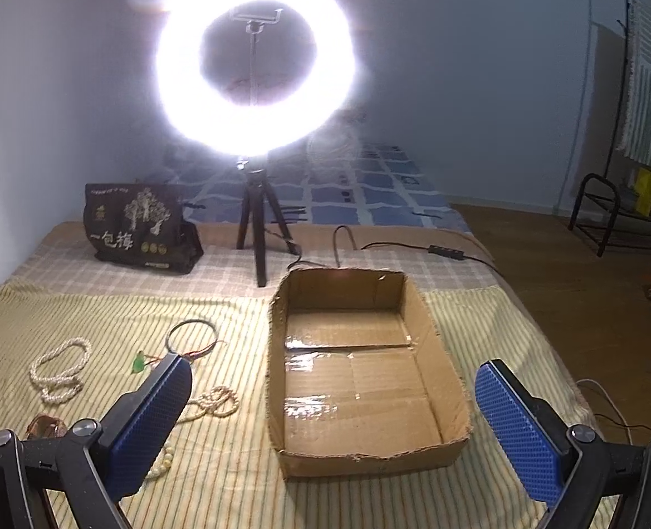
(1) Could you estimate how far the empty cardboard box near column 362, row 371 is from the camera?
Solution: Roughly 382 mm
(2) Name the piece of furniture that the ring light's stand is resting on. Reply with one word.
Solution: Bed
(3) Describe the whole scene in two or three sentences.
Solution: Two gripper jaws with blue pads reach over a bed covered with a striped yellowish cloth, where an open cardboard box sits among beaded jewelry. Behind them are a dark printed bag and a glowing ring light on a stand. A dark metal rack stands on the wooden floor to the right.
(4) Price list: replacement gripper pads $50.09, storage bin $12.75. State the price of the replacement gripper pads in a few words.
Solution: $50.09
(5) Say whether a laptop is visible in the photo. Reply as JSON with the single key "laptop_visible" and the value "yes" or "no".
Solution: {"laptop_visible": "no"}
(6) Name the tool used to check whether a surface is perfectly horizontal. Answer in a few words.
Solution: A spirit level
